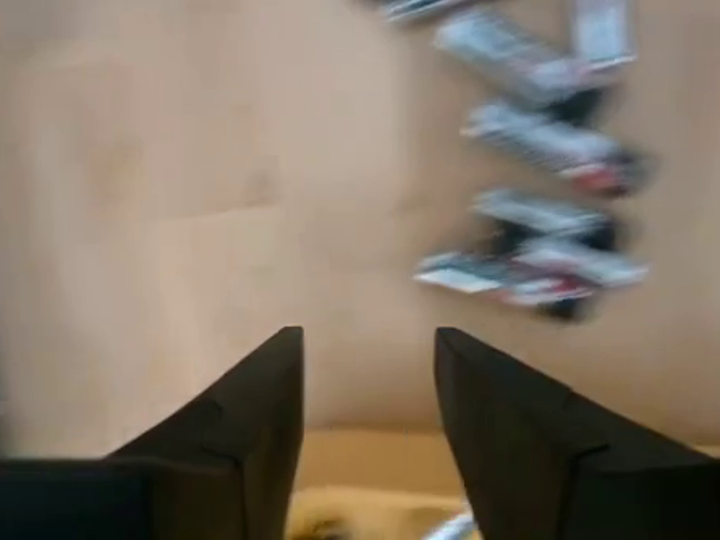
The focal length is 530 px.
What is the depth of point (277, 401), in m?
0.072
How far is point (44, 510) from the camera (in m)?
0.035
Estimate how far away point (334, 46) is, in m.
0.165
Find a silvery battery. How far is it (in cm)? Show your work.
Position in the image: (609, 49)
Opposite edges: (571, 16), (629, 11)
Apparent span = sqrt((629 - 571)^2 + (16 - 11)^2) = 58 px
True span ≈ 1.6 cm
Depth = focal length * true span / apparent span = 530 * 1.6 / 58 = 14.6 cm
